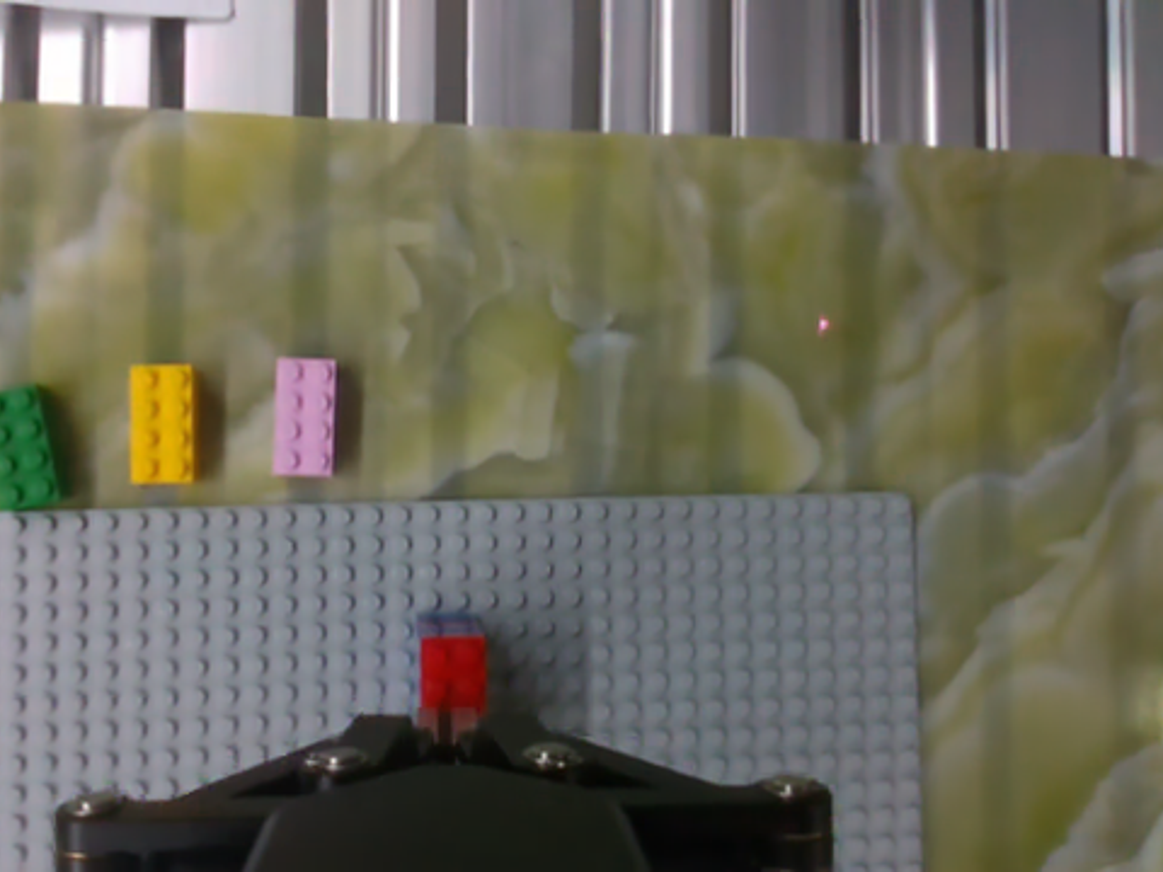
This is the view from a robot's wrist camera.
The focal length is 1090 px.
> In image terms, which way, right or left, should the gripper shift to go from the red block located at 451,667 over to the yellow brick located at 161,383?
left
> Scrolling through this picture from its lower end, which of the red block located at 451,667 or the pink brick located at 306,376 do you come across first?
the red block
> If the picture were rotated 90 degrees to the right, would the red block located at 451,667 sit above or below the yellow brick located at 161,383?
below
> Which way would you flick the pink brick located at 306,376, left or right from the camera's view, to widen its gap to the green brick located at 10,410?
right
